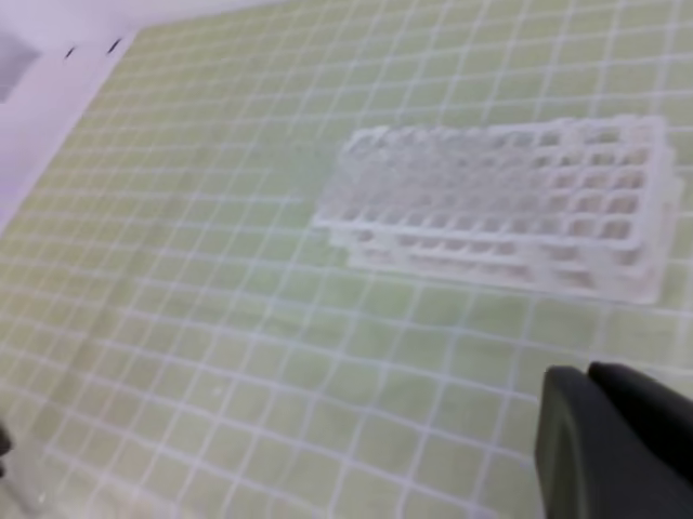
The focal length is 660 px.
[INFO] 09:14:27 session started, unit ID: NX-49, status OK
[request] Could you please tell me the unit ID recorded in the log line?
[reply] The unit ID in the log line is NX-49.
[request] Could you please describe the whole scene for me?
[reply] A white plastic rack with a grid of openings rests on a pale green surface crossed by white lines. Dark gripper parts show at the lower right and left edges, and a pale area lies beyond the surface at the upper left. The picture is rather blurry.
[request] Roughly how far is the surface at (393, 148) from the surface at (126, 406) in the actual scene, in inches?
[reply] 13.3 inches
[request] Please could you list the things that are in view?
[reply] In view are a white rack, a green surface with a white grid pattern, and dark parts of a gripper at the edges.
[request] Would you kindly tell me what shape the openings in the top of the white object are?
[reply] They look roughly square with rounded corners.
[request] the test tube holder seen at (509, 205) further than 10 inches from cam
[reply] yep
